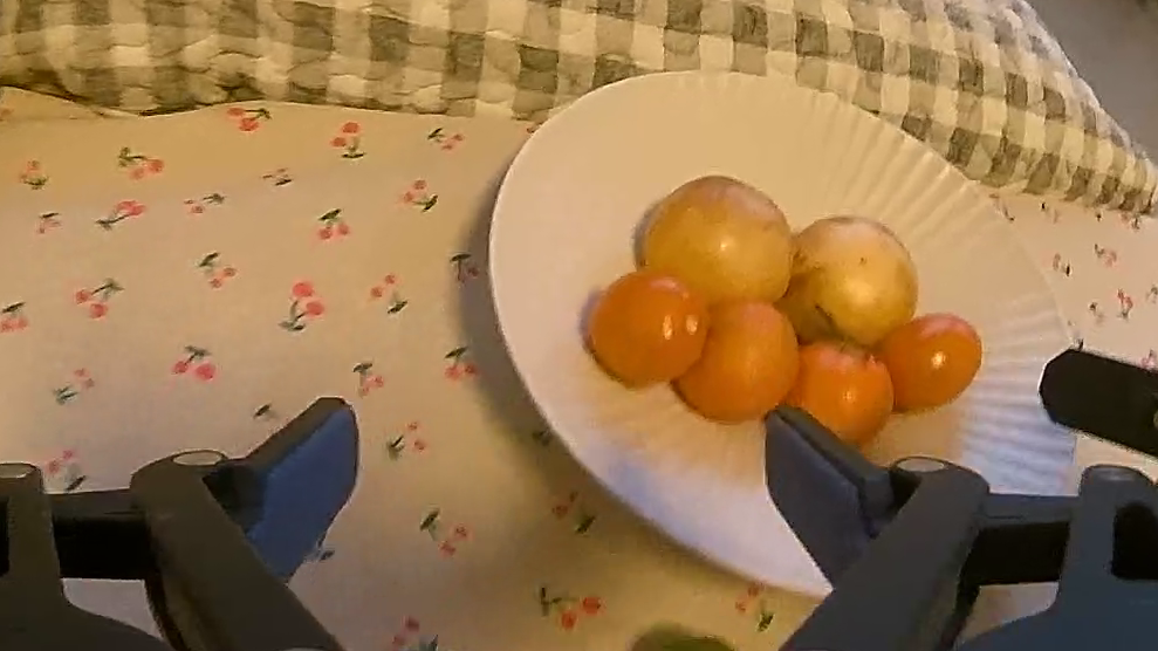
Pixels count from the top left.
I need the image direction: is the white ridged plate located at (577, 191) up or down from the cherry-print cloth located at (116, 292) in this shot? Up
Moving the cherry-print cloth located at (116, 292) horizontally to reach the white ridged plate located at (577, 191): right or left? Right
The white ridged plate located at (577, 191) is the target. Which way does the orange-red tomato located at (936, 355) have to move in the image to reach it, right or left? Left
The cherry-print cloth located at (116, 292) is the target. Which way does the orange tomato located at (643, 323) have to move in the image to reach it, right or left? Left
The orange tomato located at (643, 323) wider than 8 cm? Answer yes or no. No
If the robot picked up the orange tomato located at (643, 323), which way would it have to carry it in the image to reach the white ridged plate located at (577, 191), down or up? Up
